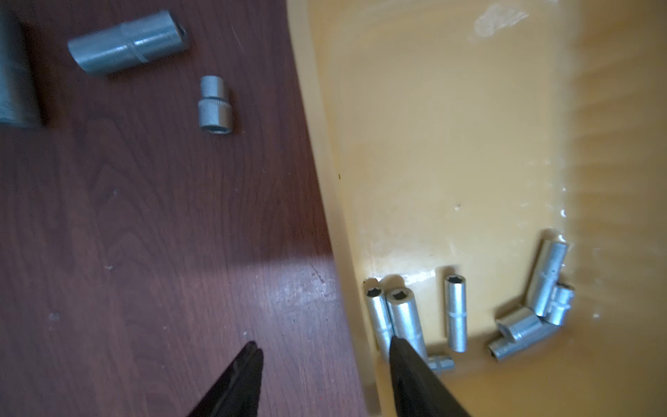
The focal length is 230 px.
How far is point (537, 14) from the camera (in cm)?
12.8
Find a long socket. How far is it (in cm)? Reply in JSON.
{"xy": [401, 303], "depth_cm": 13.5}
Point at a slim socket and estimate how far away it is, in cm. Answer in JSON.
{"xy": [554, 249], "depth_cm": 14.6}
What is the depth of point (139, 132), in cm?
12.6
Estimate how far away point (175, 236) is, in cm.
13.7
